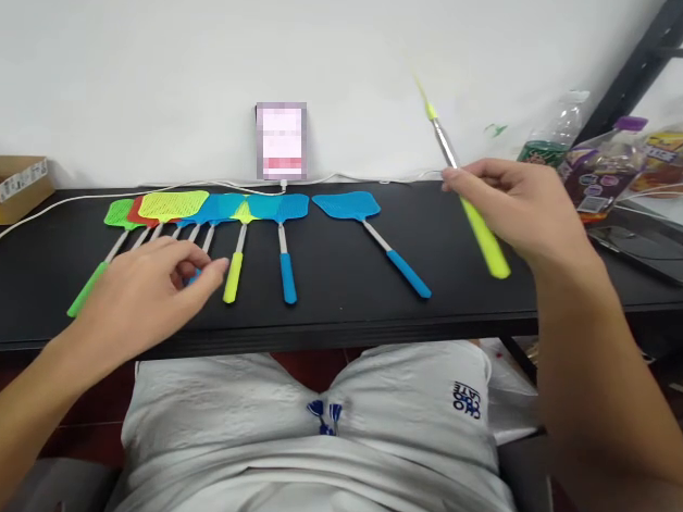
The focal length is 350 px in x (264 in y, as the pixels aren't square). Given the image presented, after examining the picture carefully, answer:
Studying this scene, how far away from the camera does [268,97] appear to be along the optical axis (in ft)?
1.915

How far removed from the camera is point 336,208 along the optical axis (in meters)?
0.557

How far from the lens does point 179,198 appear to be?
0.537 m

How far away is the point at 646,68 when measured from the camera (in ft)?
1.823

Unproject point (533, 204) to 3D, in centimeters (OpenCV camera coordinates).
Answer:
(13.5, -5.1, 26.1)

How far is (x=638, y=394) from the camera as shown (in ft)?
0.985

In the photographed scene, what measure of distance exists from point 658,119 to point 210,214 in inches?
33.51

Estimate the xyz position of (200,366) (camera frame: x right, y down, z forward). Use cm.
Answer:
(-19.4, 19.4, 48.6)

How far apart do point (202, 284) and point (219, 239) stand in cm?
21.3

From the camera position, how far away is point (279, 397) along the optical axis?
466 millimetres

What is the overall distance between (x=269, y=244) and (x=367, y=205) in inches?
7.90

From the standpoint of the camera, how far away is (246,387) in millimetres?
471

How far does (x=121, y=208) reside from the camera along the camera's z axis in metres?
0.502

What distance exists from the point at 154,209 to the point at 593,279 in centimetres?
53.1

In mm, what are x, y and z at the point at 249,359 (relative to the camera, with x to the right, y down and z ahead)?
(-137, 193, 527)

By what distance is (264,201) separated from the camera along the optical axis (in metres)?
0.558
